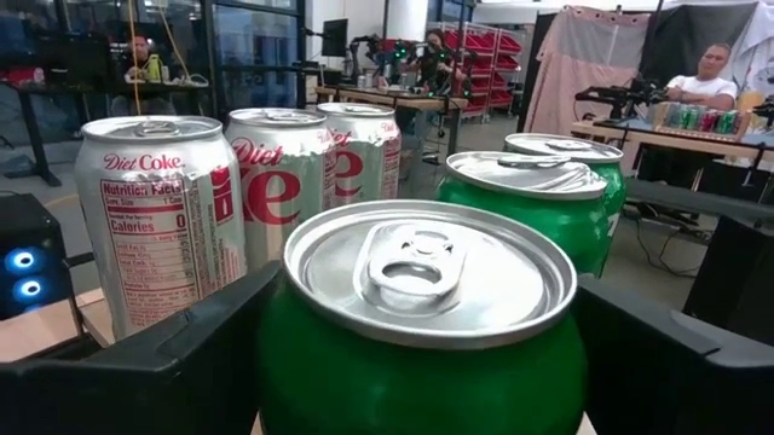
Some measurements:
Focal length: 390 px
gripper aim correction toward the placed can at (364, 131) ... 2.3cm to the left / 1.6cm up.
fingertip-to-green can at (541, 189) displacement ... 3.9cm to the right / 1.9cm up / 2.3cm forward.
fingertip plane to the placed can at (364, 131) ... 15.8cm.
